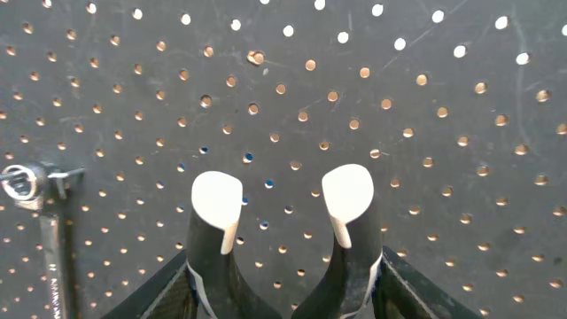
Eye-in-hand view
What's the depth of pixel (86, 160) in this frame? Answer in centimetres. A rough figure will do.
~18cm.
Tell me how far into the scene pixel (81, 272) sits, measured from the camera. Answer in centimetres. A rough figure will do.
~21cm.
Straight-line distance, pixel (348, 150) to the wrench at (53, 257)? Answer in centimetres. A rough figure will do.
~21cm.
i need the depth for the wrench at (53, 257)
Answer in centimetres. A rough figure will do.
~20cm.
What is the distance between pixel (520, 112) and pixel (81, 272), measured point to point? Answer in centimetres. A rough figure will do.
~29cm.
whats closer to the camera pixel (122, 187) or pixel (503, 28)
Pixel (503, 28).
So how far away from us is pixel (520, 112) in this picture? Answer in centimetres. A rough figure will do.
~14cm.
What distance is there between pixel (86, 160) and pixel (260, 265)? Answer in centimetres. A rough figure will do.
~13cm.
